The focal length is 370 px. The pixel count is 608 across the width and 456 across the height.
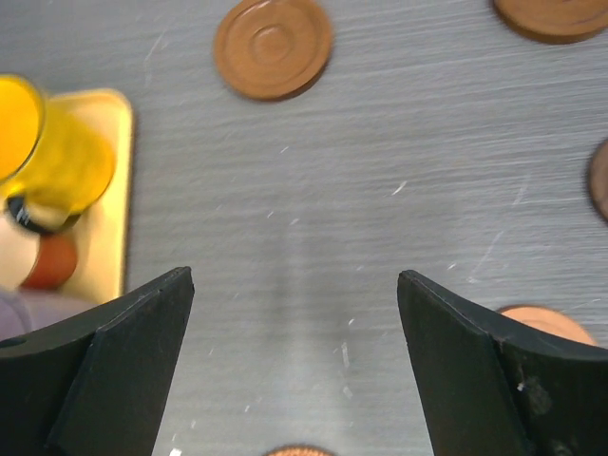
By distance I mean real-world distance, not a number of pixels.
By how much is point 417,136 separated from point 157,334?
26.1 cm

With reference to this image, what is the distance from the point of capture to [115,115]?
1.145 feet

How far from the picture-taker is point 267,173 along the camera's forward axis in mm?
318

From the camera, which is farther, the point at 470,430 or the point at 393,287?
the point at 393,287

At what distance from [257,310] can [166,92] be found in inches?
8.71

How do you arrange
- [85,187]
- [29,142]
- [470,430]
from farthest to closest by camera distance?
[85,187] → [29,142] → [470,430]

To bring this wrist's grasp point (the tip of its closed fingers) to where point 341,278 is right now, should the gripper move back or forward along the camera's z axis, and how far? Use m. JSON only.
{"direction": "forward", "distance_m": 0.142}

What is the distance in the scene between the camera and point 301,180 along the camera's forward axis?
31.2cm

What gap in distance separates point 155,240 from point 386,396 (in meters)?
0.224

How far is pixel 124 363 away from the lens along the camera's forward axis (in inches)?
3.65

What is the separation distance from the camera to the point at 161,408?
4.63 inches

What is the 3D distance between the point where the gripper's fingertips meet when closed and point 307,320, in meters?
0.148

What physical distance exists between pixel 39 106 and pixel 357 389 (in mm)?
308

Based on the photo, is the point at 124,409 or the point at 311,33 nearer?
the point at 124,409

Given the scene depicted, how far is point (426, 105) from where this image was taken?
1.011ft

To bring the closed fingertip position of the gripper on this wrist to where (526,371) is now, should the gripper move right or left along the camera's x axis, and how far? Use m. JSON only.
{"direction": "right", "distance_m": 0.043}

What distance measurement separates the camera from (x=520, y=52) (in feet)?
1.001

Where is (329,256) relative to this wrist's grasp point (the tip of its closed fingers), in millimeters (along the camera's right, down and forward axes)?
(26, 1, 146)

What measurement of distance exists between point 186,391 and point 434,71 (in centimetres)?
33.2

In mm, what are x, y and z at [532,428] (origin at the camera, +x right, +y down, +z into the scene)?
(42, 36, 67)

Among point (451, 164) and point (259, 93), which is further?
point (259, 93)

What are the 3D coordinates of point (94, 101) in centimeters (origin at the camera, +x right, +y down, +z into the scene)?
(-19.5, -12.5, 35.2)

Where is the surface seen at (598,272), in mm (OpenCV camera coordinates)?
(215, 29, 264)

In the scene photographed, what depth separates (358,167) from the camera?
12.07 inches

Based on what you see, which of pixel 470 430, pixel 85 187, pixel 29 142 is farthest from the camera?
pixel 85 187

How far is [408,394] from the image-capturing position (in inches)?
10.52

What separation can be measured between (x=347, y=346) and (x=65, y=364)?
234 mm
